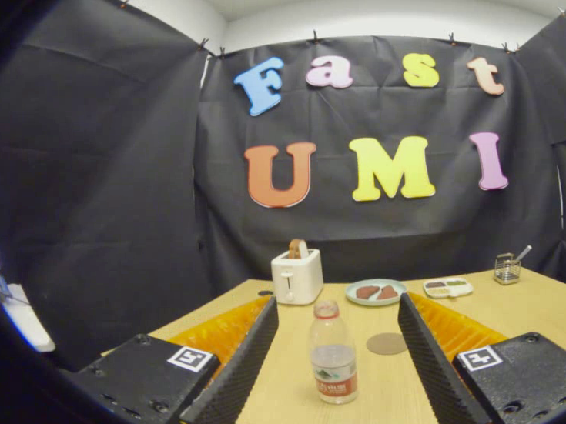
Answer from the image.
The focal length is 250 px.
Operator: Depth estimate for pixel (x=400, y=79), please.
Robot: 0.961 m
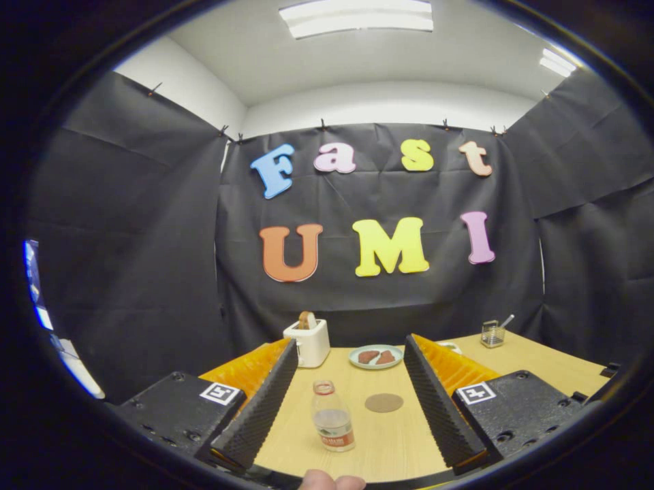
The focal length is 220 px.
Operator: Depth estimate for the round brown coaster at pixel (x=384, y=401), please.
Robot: 0.409 m
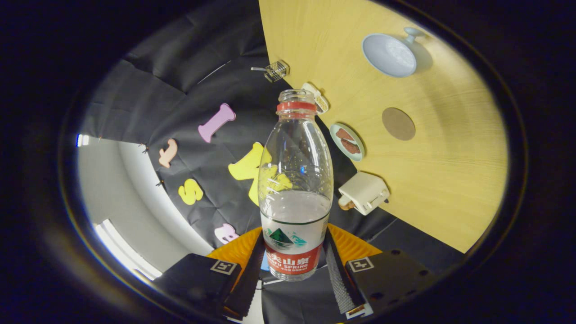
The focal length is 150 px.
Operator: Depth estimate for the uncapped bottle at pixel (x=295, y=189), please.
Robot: 0.096 m
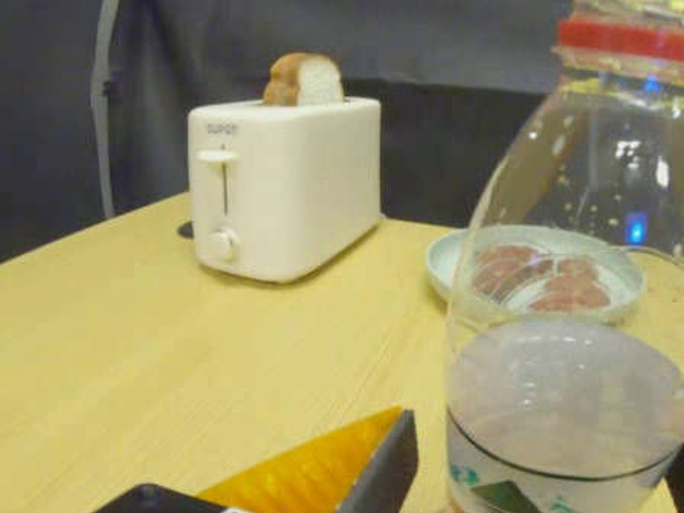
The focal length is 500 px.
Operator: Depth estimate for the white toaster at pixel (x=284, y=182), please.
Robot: 0.422 m
